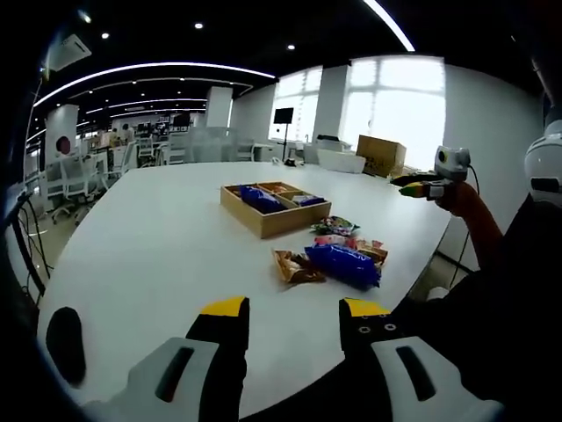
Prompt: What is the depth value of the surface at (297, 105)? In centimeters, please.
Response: I'd estimate 357.8 centimeters.

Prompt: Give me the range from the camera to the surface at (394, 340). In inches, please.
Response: Depth: 2.2 inches.

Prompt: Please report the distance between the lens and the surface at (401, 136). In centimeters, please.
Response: Estimated at 205.3 centimeters.

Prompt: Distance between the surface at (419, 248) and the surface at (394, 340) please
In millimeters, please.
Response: 415 millimeters or so.

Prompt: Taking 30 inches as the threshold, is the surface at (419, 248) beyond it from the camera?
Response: no

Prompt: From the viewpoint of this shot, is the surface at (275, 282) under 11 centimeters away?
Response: no

